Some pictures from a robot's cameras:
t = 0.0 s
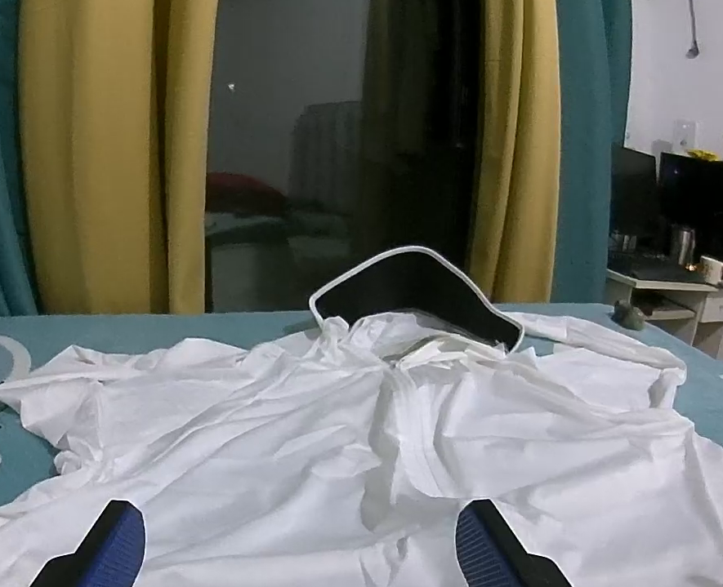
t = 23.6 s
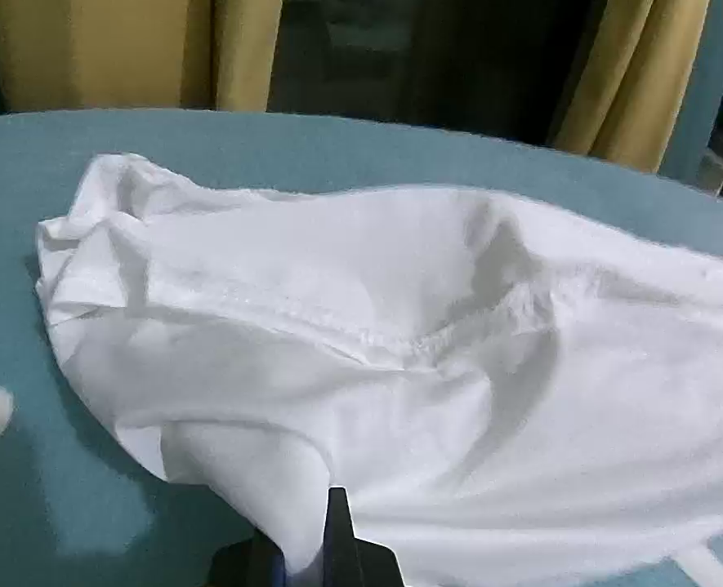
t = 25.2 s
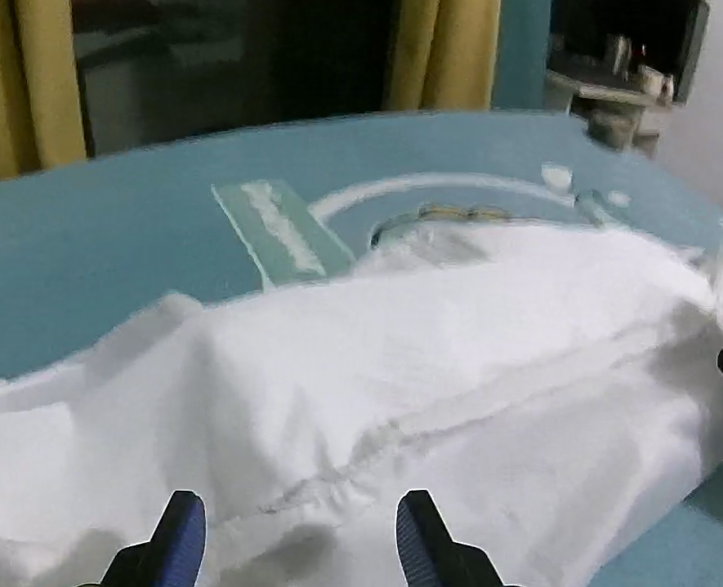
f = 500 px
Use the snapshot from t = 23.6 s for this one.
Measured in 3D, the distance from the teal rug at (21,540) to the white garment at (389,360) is 5 inches.
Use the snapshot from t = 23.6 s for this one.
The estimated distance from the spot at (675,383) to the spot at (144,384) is 8 inches.
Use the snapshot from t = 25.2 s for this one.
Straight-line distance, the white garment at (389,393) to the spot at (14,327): 8 inches.
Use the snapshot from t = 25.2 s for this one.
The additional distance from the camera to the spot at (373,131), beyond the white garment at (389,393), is 12 inches.
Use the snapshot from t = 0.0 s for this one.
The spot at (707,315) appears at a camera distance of 56 inches.
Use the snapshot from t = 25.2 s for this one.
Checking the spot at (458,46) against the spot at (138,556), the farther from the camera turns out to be the spot at (458,46).
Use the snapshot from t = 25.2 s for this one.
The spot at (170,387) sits 7 inches from the camera.
